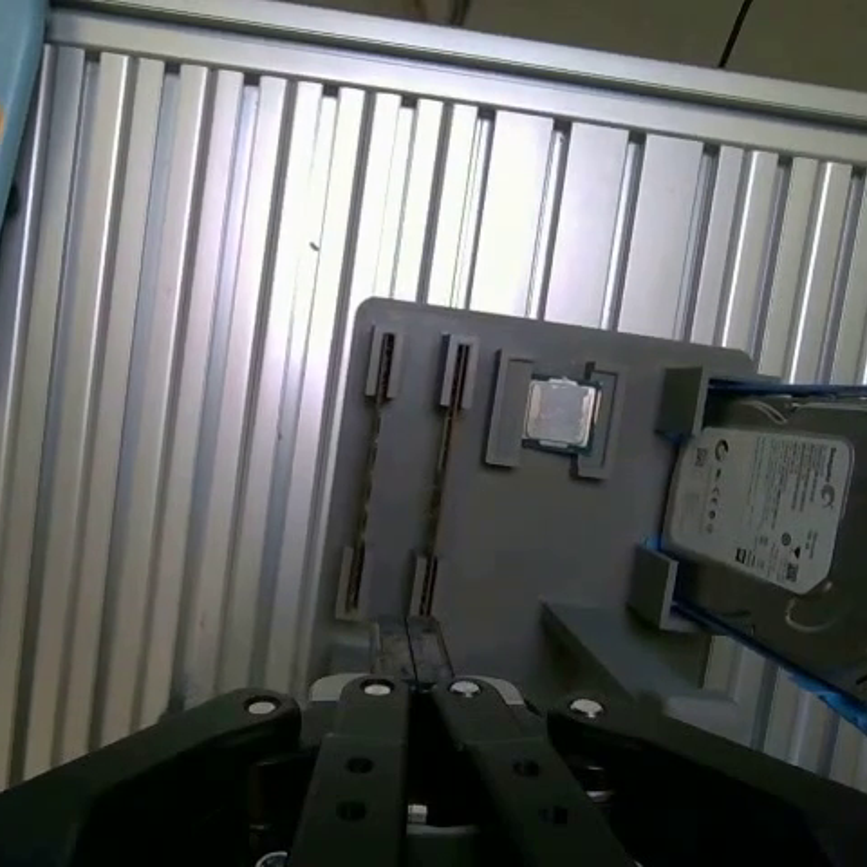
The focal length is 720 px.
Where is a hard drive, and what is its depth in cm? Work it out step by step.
Location: (783, 513)
Opposite edges: (795, 398), (795, 669)
Size in the image = 669 − 398 = 271 px
True size ≈ 10.4 cm
Distance = focal length × true size ÷ size in the image = 720 × 10.4 ÷ 271 = 27.6 cm
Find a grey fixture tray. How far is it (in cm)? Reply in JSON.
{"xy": [504, 596], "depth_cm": 36.9}
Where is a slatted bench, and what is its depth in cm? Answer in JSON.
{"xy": [188, 454], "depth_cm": 36.8}
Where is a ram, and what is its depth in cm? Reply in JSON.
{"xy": [445, 472], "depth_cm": 36.0}
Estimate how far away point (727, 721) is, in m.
0.236
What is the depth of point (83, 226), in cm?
35.8
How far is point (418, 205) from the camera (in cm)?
36.1
